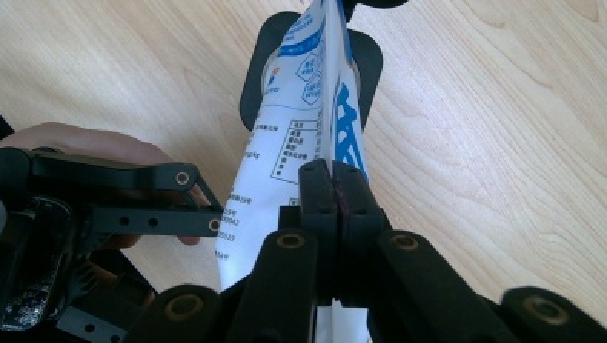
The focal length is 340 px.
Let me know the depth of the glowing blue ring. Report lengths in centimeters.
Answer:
Not in view
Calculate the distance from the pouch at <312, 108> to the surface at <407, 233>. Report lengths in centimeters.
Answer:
8
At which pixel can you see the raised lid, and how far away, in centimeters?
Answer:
No raised lid in view
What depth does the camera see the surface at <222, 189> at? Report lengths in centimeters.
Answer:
27
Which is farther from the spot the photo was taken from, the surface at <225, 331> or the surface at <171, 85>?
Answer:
surface at <171, 85>
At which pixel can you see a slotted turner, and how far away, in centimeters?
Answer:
No slotted turner in this image
